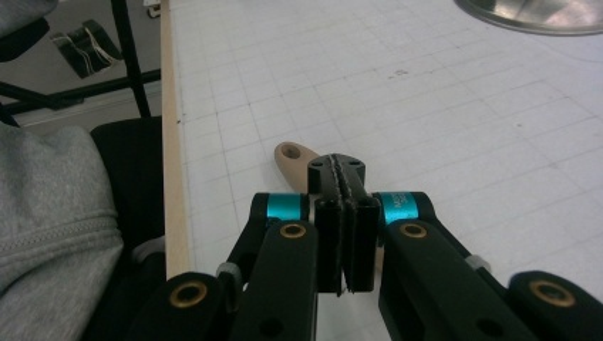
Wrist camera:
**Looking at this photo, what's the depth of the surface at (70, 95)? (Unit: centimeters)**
125.7 cm.

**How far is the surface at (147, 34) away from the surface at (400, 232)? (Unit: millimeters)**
1955 mm.

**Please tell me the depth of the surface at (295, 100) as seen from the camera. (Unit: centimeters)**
21.6 cm.

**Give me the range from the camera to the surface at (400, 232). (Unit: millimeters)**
70 mm.

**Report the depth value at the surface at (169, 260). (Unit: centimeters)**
15.0 cm.

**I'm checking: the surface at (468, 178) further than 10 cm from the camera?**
Yes.

